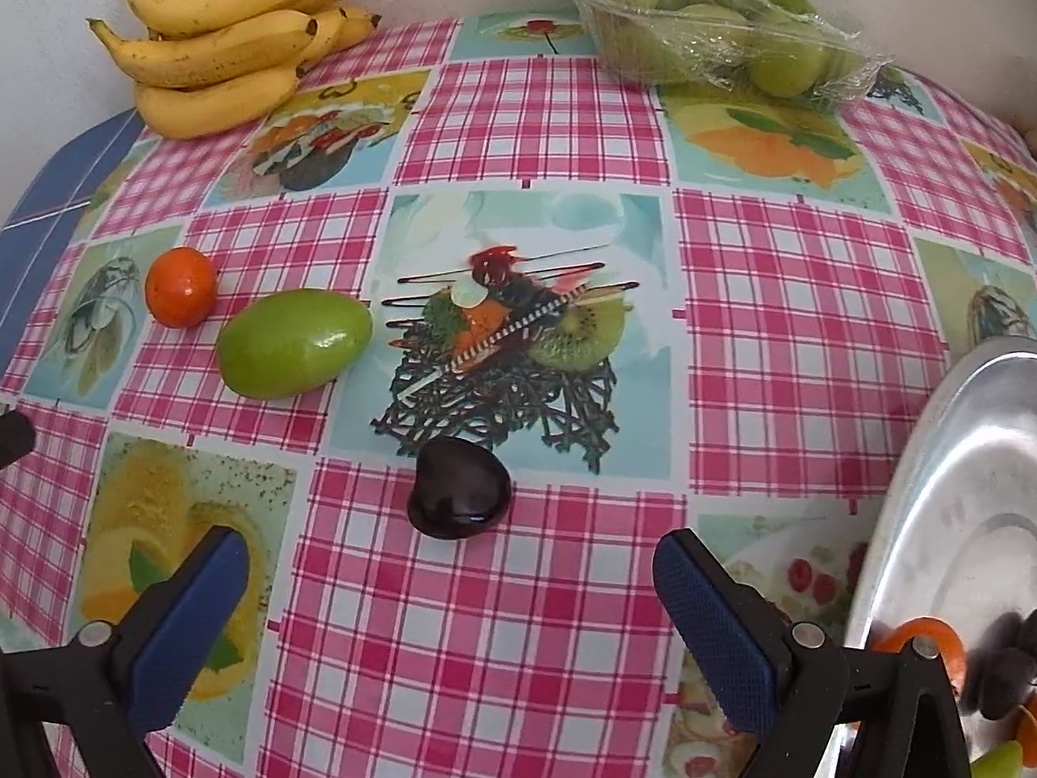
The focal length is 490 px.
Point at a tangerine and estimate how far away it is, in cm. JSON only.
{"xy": [182, 286], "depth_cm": 18.8}
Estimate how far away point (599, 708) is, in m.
0.11
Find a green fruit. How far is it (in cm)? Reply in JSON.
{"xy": [296, 344], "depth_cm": 15.5}
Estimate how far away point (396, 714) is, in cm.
12.5
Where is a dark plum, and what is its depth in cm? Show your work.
Pixel: (458, 489)
Edge pixels: (451, 539), (472, 442)
Size in pixels = √((472 − 451)² + (539 − 442)²) = 99 px
Physical size ≈ 2.8 cm
Distance = focal length × physical size ÷ size in pixels = 490 × 2.8 ÷ 99 = 13.9 cm
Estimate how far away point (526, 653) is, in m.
0.13
